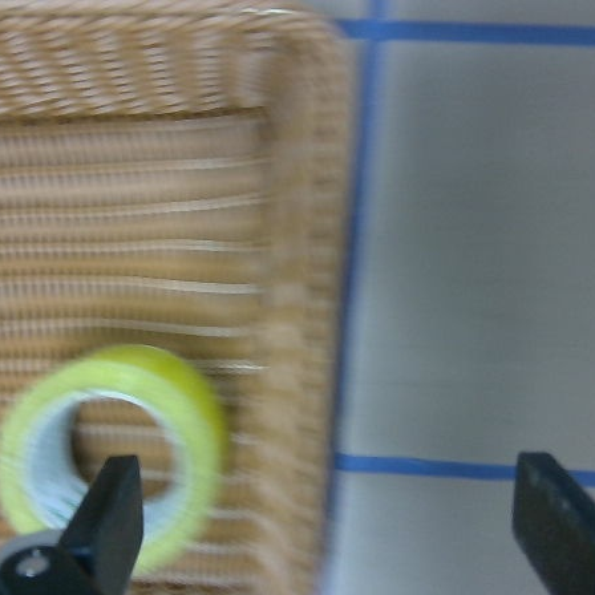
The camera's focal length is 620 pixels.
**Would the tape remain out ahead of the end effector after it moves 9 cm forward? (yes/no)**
yes

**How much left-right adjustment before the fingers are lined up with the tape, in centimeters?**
left: 14.2 cm

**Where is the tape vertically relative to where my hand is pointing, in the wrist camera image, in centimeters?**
down: 8.2 cm

